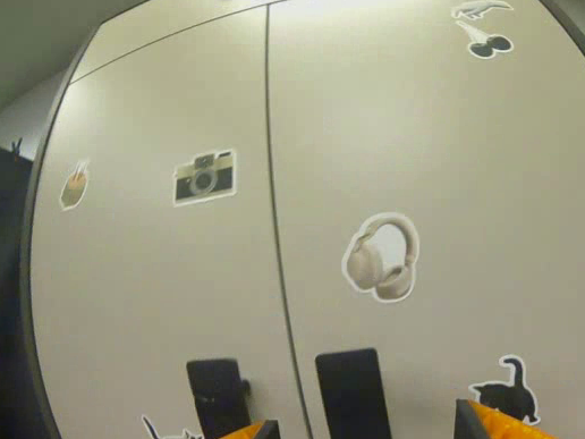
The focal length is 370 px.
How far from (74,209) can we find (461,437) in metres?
0.34

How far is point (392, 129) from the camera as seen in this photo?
0.728 feet

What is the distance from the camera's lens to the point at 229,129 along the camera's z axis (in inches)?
10.17

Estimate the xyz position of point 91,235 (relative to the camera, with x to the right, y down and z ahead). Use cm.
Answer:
(-16.9, 0.9, 27.0)

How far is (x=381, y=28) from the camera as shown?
0.26m

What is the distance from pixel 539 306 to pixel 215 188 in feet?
0.72

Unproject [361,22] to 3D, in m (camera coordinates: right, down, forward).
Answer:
(0.048, -0.193, 0.264)

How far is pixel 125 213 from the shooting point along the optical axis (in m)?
0.26

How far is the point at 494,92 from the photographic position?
0.21 metres

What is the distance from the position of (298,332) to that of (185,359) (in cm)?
8.3

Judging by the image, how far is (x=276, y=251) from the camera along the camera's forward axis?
0.720 feet

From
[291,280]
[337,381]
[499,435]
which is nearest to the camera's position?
[499,435]

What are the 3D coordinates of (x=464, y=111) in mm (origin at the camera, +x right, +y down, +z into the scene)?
(109, -85, 212)

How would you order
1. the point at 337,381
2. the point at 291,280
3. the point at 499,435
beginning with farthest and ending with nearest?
the point at 291,280 > the point at 337,381 > the point at 499,435

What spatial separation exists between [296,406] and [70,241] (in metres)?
0.24

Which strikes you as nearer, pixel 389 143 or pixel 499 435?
pixel 499 435

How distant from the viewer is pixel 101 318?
246 mm

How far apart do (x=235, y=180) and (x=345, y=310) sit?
12.0 centimetres

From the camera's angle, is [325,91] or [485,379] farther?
[325,91]

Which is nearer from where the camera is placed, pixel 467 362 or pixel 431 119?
pixel 467 362

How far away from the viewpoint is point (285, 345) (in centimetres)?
20.1

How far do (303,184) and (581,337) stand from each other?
20.2 cm

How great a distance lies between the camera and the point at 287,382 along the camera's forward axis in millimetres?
194
